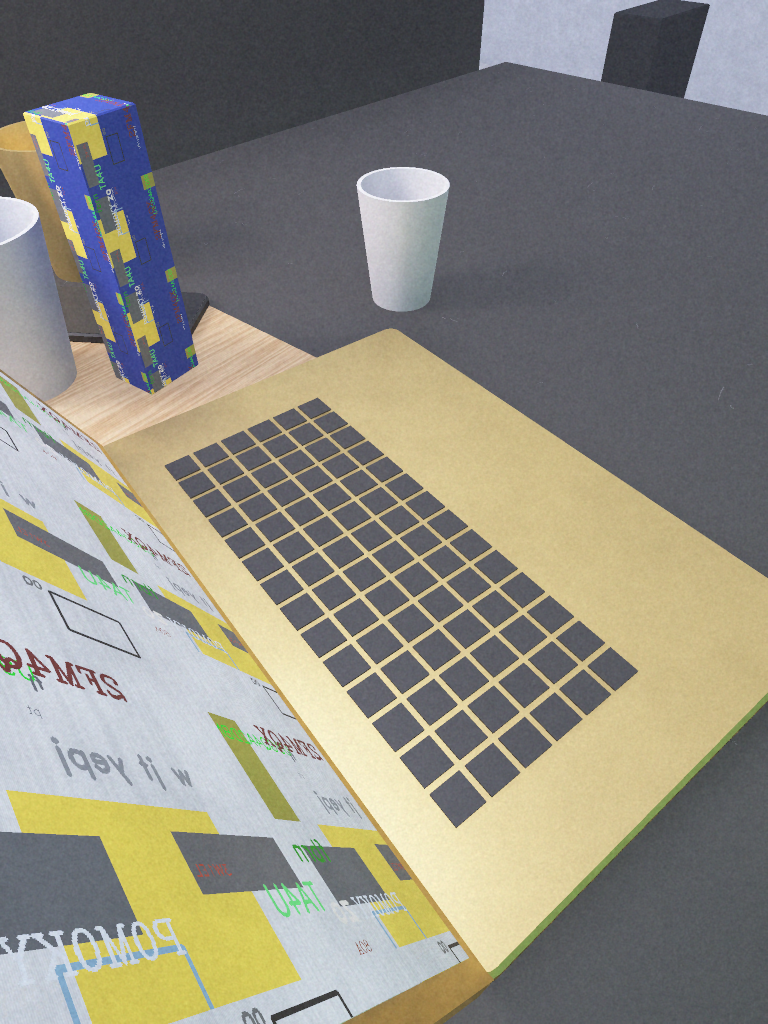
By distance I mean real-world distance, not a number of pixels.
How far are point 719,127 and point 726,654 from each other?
2.817 ft

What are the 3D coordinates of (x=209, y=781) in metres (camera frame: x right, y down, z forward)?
(-0.044, 0.068, 0.167)

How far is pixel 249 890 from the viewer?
0.142 metres

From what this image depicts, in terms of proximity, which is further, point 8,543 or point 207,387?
point 207,387

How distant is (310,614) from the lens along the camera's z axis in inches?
12.77

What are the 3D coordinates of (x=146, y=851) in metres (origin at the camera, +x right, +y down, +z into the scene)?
(-0.044, 0.063, 0.124)

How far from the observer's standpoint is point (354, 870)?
19.9cm

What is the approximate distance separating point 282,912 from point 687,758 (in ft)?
0.645

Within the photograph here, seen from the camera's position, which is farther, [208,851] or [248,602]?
[248,602]

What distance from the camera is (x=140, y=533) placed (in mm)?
314

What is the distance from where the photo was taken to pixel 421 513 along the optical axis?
371 mm

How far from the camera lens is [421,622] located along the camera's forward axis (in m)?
0.321

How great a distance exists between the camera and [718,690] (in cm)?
29.6

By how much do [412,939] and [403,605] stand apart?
15.7cm

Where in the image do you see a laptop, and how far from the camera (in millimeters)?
[334, 694], 296 millimeters

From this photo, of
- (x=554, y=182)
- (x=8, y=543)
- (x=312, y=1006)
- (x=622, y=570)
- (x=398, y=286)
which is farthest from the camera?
(x=554, y=182)

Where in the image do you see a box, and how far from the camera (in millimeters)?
(116, 234), 396 millimeters

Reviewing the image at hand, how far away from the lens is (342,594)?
0.333 metres

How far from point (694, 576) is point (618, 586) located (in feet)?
0.134
